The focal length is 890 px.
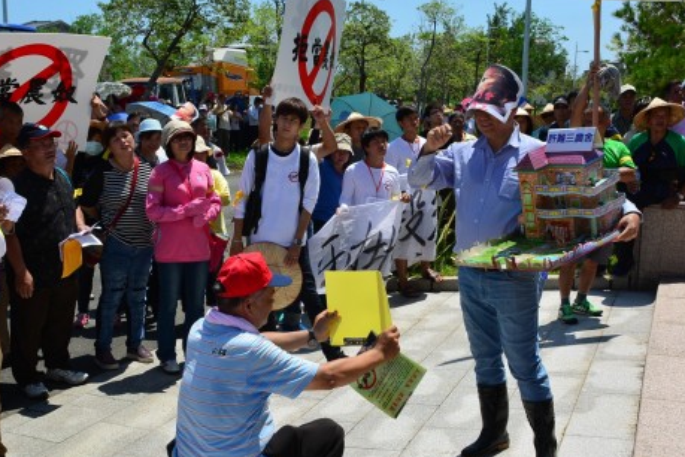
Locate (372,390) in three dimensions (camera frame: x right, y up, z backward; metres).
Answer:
(0.14, -0.75, -4.13)

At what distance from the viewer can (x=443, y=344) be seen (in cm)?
717

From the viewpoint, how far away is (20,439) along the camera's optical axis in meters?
5.40

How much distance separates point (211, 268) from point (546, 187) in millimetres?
4294

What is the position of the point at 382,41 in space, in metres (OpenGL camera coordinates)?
(1.65, 7.69, -36.76)

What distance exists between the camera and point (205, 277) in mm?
6799

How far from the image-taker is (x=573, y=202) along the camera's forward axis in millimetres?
4104

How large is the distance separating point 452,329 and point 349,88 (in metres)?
31.8

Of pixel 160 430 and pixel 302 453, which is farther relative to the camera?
pixel 160 430

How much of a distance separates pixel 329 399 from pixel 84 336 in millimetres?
2830

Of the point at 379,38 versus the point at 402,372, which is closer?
the point at 402,372

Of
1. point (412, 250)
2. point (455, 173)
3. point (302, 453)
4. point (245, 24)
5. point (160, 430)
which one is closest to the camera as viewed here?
point (302, 453)

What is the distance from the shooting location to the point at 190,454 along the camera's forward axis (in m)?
3.71

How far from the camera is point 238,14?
31.9 m

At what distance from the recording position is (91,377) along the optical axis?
6.65 m

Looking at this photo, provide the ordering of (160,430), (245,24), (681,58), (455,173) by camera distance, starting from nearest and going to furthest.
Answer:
(455,173) → (160,430) → (681,58) → (245,24)

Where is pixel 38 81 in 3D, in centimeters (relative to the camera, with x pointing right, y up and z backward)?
(-219, 106, -634)

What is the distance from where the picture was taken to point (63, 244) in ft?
19.7

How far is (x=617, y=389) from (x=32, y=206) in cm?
404

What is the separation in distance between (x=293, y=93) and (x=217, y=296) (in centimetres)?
290

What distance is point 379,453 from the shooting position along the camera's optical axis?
4.98 m

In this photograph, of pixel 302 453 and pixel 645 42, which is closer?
pixel 302 453

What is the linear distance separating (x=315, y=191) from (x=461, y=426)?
219cm
